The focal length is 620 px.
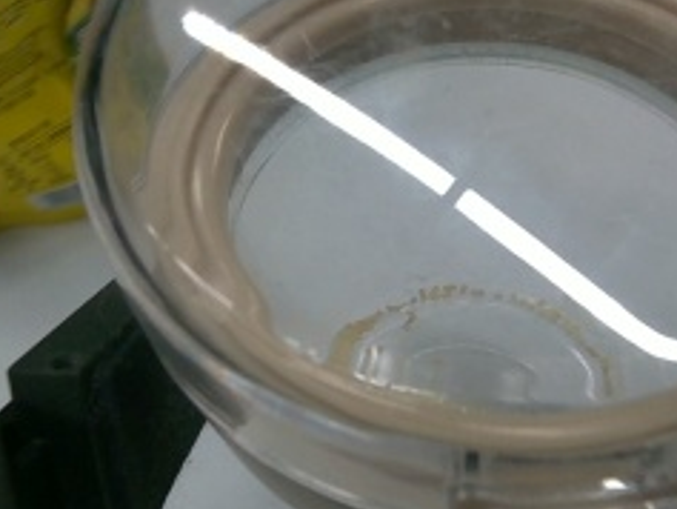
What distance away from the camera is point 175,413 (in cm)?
8.2

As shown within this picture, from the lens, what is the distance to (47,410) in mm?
70

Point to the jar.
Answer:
(512, 227)

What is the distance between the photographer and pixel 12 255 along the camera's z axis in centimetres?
25.5

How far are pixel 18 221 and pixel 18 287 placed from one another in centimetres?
2.7

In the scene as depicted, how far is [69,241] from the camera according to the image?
255mm

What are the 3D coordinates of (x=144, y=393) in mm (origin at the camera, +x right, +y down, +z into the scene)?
(-22, 16, 76)

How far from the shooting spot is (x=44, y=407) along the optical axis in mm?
70

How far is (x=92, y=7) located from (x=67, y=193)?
0.223 ft

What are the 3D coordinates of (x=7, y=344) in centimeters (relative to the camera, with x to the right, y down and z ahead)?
(-10.9, 3.0, 22.5)

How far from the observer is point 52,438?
7.1cm

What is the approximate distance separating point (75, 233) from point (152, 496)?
0.655ft

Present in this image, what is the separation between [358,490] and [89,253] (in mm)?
204

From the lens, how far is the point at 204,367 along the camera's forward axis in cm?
7.4

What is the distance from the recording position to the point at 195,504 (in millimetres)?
174
